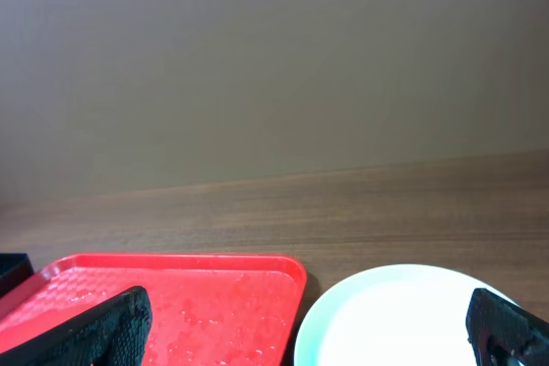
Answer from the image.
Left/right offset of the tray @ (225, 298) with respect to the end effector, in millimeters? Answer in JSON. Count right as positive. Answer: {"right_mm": -95}
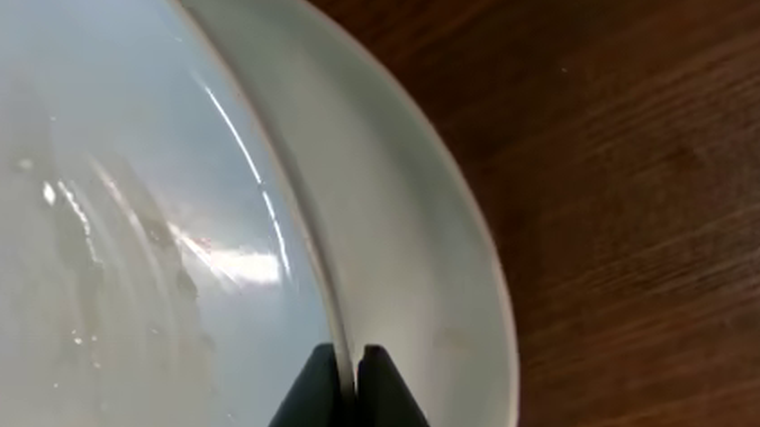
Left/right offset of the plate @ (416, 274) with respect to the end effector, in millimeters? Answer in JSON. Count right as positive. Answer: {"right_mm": 16}
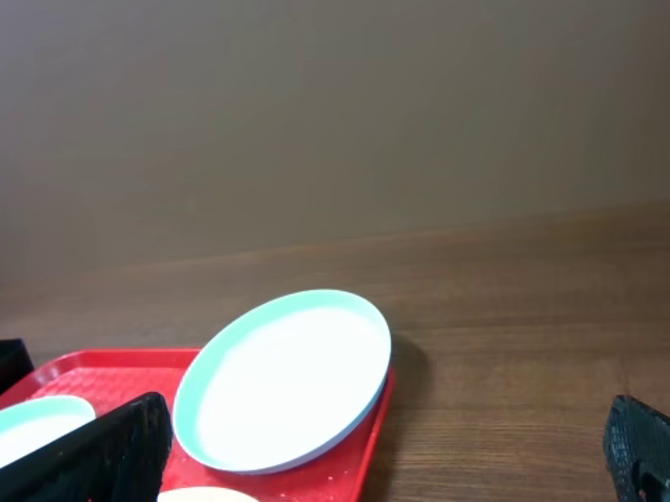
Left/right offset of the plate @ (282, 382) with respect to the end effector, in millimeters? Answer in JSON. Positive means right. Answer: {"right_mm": -93}
